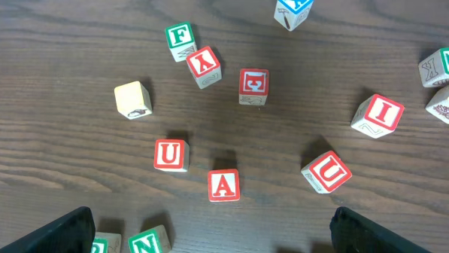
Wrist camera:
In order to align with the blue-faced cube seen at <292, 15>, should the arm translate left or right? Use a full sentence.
To grasp the blue-faced cube seen at <292, 15>, the jaws have to slide right.
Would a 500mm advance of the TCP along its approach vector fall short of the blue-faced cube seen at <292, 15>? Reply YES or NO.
NO
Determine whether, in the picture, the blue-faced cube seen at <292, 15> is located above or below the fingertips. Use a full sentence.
In the picture, the blue-faced cube seen at <292, 15> is above the fingertips.
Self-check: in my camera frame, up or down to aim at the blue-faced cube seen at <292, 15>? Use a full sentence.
For the jaws to point directly at the blue-faced cube seen at <292, 15>, the camera frame direction is up.
